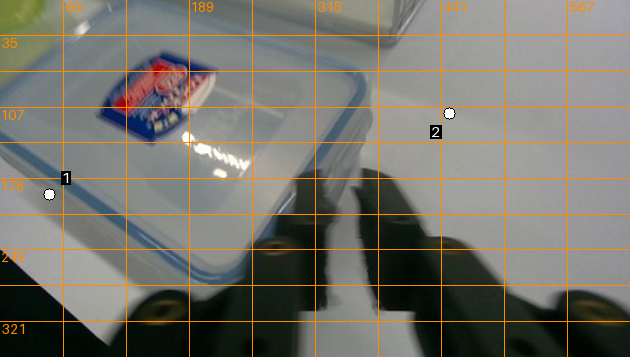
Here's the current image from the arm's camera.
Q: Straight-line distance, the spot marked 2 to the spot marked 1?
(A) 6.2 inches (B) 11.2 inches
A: (B)
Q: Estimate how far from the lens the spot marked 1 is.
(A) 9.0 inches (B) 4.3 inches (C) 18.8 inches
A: (A)
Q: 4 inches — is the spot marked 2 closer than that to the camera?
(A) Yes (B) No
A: (B)
